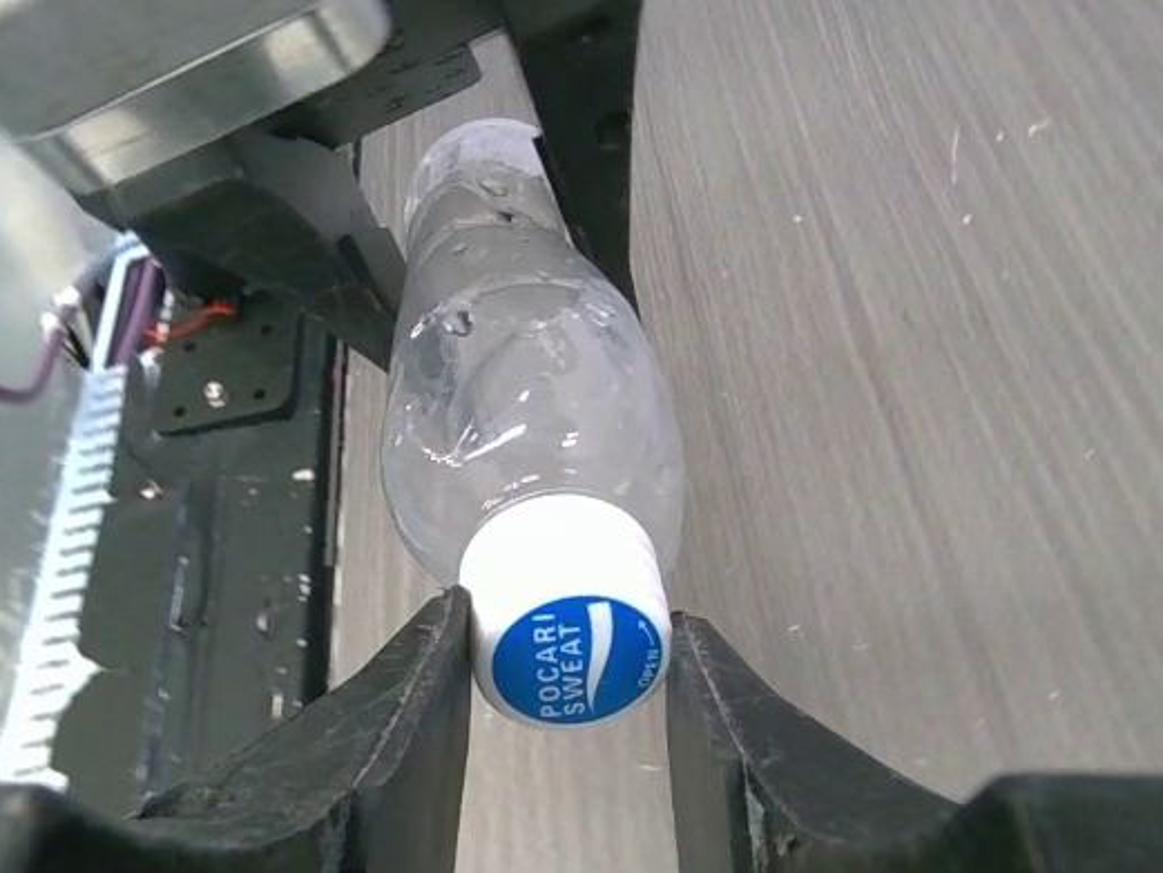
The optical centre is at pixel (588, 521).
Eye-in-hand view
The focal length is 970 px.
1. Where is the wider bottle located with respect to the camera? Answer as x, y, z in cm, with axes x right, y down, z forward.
(-0.9, -0.8, 15.7)
